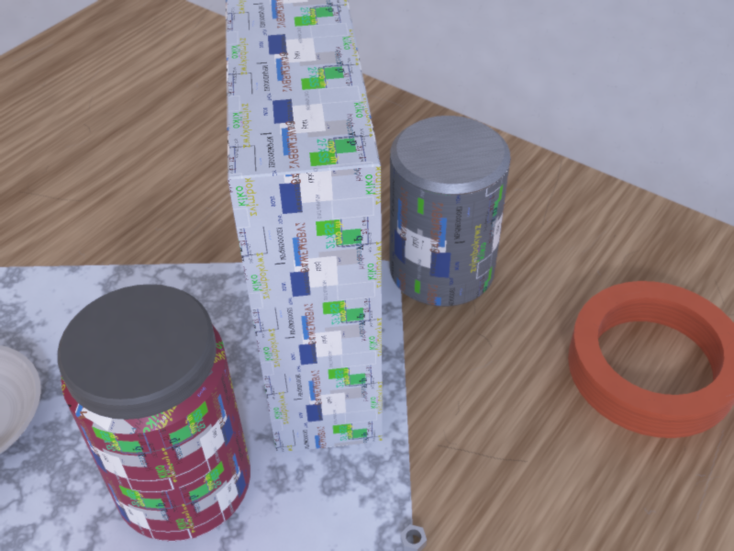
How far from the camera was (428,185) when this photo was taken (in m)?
0.508

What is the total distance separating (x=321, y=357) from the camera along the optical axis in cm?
44.8

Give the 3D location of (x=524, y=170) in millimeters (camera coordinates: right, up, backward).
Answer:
(125, 83, -682)

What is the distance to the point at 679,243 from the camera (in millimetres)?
624

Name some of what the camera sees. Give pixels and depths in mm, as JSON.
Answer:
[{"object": "box", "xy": [307, 217], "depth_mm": 374}, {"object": "can", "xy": [446, 208], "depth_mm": 515}]

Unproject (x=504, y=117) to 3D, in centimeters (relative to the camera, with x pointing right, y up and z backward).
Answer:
(27.6, 31.8, -173.2)

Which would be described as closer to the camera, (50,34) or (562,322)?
(562,322)

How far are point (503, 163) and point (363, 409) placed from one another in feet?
0.553

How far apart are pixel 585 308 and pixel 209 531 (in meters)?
0.269

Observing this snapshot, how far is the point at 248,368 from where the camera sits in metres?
0.554

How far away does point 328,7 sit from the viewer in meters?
0.441

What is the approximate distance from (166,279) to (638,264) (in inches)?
13.17

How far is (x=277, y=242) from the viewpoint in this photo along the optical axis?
38.3cm

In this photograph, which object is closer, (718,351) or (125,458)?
(125,458)

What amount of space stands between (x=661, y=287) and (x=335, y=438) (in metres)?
0.237

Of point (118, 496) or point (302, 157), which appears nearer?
point (302, 157)

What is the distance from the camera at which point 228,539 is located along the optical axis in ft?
1.558

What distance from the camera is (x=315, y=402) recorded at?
477 mm
